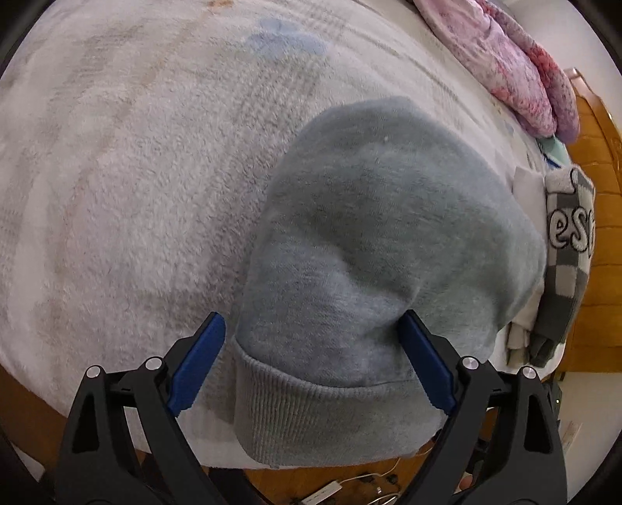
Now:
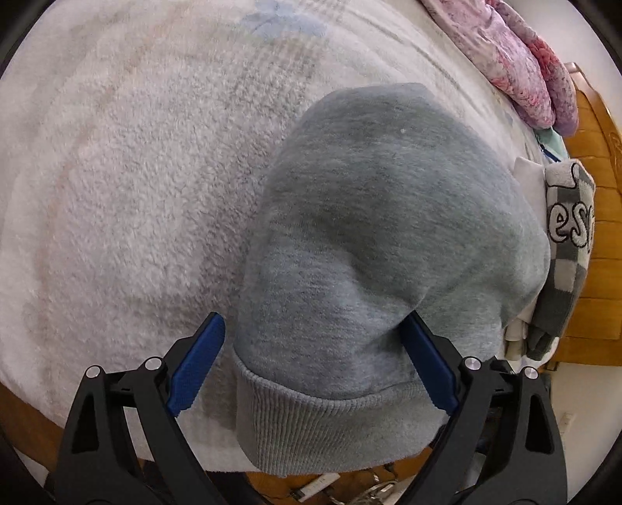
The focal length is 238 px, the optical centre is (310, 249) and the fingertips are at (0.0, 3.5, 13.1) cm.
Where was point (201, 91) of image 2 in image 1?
[211, 108]
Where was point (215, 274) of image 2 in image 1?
[221, 273]
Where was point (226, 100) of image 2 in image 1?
[233, 116]
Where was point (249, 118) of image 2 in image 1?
[254, 133]
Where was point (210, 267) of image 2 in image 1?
[217, 266]
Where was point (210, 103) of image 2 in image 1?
[219, 118]
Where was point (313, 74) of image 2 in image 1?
[314, 91]
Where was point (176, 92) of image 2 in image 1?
[188, 108]
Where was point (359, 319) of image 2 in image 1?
[347, 307]
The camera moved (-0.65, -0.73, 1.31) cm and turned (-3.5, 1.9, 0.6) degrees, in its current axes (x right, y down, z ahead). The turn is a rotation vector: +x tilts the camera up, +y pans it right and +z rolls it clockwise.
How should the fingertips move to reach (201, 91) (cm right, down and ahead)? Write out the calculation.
Same point in image 1: (211, 108)
Lens distortion: too large to triangulate
Depth by eye ≈ 12.3 cm
Right of the camera ≈ -7.4 cm
Down from the camera ≈ -10.7 cm
Offset = (right, down, depth) - fingertips = (-7.4, -10.7, 12.3) - (0.0, 3.5, 13.1) = (-7.4, -14.2, -0.8) cm
Between the fingers? no
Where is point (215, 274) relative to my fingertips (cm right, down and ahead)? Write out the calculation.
Same point in image 1: (221, 273)
Lens distortion: small
Corrected for the turn = (221, 273) rotated by (3.5, -1.9, -0.6) degrees = (212, 260)
Shift in y = 260 - 274 = -14 px
Pixels from centre = 260 - 249 = 11 px
Depth = (focal length × move down - pixels from centre × move ahead) / shift = (238 × (-0.73) - 11 × 1.31) / (-14) = (-173.74 - 14.41) / (-14) = -188.15 / (-14) = 13.4 cm
Right of the camera ≈ -5.7 cm
Down from the camera ≈ 1.5 cm
Offset = (right, down, depth) - fingertips = (-5.7, 1.5, 13.4) - (0.0, 3.5, 13.1) = (-5.7, -2.0, 0.3) cm
Between the fingers? no
